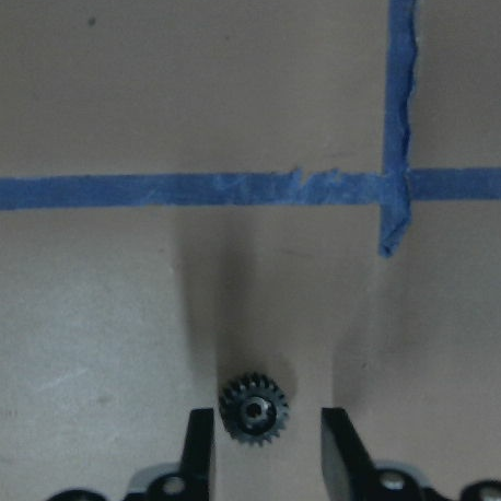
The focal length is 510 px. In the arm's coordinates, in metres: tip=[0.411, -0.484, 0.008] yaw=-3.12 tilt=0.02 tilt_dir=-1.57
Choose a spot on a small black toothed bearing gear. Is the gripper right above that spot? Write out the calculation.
Small black toothed bearing gear: at (253, 403)
Spot straight below the gripper: (265, 428)
Error right in the picture ≈ -0.004 m
Error up in the picture ≈ 0.009 m
Picture right, in the arm's axes = (cos(yaw), sin(yaw)) = (cos(-3.12), sin(-3.12)) = (-1.000, -0.022)
Picture up, in the arm's axes = (-sin(yaw), cos(yaw)) = (0.022, -1.000)
Move = error right × picture right + error up × picture up = -0.004 × (-1.000, -0.022) + 0.009 × (0.022, -1.000) = (0.004, -0.009) m
New position = tip + move = (0.411, -0.484) + (0.004, -0.009) = (0.415, -0.493) m
Length of the move = √(0.004² + (-0.009)²) = 0.010 m
Lined up (within 0.02 m)? 0.010 < 0.02, so yes
